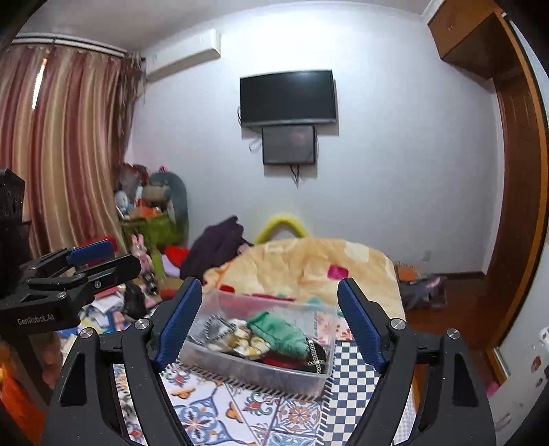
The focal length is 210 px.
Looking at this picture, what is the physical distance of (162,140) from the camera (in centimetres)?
178.4

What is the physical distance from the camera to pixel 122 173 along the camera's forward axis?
1.730m

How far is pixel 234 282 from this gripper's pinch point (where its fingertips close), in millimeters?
716

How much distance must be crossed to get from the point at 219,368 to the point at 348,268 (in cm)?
67.1

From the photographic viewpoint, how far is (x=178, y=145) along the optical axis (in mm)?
1760

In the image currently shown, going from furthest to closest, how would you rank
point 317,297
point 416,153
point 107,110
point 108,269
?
point 107,110
point 416,153
point 317,297
point 108,269

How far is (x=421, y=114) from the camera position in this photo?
3.817 feet

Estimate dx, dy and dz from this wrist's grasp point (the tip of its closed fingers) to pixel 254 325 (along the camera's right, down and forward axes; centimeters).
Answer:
(-2.2, 11.0, 16.7)

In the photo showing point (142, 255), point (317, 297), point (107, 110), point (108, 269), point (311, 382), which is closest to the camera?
point (108, 269)

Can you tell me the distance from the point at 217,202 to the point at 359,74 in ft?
5.311

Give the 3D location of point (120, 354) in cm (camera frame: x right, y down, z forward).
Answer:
(-6.1, 5.3, 6.0)

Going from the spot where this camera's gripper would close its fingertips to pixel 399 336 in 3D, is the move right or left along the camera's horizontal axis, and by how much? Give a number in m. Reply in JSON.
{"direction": "right", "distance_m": 0.055}

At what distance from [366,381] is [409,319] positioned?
1227 millimetres

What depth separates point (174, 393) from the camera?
24.5cm

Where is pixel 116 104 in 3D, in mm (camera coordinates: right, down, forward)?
(-1561, -1270, 1482)

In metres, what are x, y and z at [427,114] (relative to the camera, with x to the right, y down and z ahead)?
(1.268, -0.897, 1.146)

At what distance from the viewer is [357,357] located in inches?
12.17

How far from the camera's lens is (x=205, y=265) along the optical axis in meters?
0.950

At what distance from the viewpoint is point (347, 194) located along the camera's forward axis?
1.528 meters

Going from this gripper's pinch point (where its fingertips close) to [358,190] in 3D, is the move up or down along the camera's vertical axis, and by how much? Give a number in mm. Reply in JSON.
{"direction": "up", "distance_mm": 317}

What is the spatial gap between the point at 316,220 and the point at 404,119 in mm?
1104

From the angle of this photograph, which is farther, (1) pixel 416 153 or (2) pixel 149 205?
(2) pixel 149 205

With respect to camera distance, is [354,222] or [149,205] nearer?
[354,222]

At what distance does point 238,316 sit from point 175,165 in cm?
178.7

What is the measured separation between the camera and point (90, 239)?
1375 millimetres

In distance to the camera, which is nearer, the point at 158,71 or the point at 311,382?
the point at 311,382

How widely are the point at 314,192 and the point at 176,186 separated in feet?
3.899
